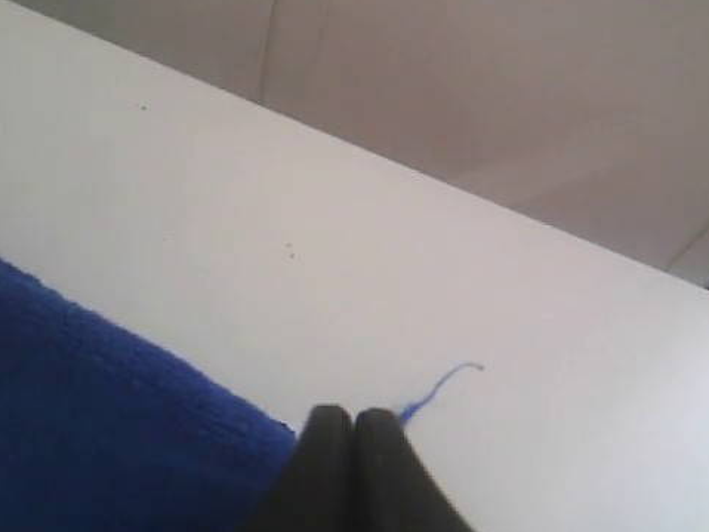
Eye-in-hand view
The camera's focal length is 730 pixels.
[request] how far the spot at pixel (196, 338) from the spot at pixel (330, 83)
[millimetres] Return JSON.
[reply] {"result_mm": 558}
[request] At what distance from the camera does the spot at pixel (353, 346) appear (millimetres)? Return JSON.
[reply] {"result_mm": 347}
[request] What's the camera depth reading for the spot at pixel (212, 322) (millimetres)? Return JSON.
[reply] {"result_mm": 338}
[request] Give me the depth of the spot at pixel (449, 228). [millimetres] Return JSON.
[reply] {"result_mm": 406}
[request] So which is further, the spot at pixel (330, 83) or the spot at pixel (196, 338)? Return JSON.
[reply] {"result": "spot at pixel (330, 83)"}
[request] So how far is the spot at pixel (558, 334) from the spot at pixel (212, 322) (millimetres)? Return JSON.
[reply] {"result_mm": 177}
